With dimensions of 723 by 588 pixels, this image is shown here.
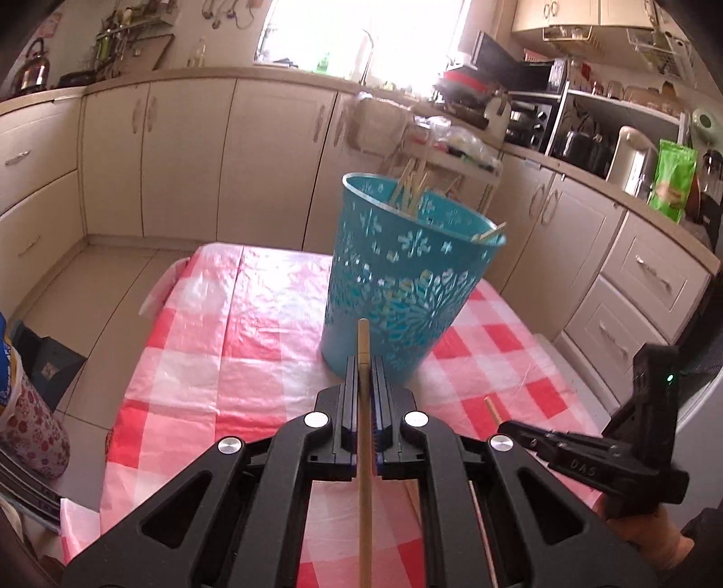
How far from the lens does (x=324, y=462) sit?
0.202ft

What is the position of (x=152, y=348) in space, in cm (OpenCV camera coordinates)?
(-18.7, 4.9, 19.6)

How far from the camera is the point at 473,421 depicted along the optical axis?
23.5 centimetres

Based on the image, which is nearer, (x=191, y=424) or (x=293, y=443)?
(x=293, y=443)

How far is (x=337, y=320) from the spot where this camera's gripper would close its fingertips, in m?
0.095

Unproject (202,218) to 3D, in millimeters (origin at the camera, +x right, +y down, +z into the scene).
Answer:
(-643, -309, 983)

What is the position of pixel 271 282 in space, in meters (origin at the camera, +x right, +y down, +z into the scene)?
(-0.108, -0.014, 0.331)

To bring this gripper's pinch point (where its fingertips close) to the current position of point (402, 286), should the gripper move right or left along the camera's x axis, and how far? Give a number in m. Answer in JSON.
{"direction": "right", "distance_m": 0.027}

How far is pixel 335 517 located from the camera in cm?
13.8

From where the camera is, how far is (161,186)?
33.41 inches

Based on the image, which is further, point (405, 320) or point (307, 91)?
point (307, 91)

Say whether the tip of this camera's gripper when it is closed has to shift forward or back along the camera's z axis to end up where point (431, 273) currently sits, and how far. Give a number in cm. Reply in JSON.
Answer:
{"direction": "forward", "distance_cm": 3.4}

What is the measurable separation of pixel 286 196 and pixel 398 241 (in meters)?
0.971

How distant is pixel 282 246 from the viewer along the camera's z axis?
44.94 inches

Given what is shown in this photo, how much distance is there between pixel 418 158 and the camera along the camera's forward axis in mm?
789

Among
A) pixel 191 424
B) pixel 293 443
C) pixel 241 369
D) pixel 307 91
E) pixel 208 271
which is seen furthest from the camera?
pixel 307 91

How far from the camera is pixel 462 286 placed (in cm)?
17.7

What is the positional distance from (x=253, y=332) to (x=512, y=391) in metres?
0.294

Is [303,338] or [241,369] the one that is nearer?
[241,369]

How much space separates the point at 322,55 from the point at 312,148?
2.561 feet

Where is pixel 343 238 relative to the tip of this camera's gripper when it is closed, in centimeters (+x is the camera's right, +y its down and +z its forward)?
(-1.1, -7.4, 6.2)

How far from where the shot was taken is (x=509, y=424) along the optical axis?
193 millimetres

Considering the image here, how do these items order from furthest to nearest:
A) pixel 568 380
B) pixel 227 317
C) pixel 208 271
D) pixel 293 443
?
pixel 568 380 > pixel 208 271 > pixel 227 317 > pixel 293 443

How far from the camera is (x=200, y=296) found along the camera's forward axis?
27.2cm

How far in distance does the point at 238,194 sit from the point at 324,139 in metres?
0.391

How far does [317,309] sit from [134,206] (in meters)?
1.122

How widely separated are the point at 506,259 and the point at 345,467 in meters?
1.149
